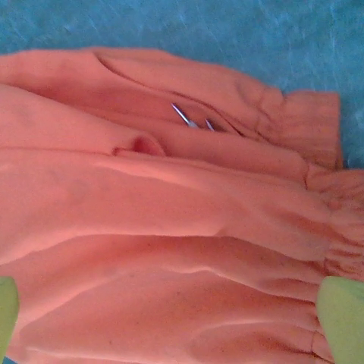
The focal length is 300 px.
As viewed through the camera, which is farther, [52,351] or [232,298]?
[52,351]

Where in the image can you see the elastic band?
[346, 220]

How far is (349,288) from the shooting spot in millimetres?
83

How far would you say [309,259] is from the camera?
0.138 meters

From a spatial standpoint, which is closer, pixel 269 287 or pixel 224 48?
pixel 269 287

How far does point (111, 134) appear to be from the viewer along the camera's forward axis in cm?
18.0

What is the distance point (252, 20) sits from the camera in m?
0.177

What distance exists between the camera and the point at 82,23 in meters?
0.224

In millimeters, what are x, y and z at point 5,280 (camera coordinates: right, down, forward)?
(-53, 30, 86)

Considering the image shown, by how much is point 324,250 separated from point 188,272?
75 mm

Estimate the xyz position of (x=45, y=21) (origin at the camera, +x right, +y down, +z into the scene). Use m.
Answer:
(-0.113, -0.133, 0.237)

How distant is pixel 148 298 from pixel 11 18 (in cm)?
26.3

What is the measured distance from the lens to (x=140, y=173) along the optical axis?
0.554 ft

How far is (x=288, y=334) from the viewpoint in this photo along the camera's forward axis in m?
0.160

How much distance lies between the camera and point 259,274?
155 mm

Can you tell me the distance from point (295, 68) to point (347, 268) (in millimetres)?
111

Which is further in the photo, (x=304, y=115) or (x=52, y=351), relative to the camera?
(x=52, y=351)

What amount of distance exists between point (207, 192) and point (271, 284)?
5.8 cm
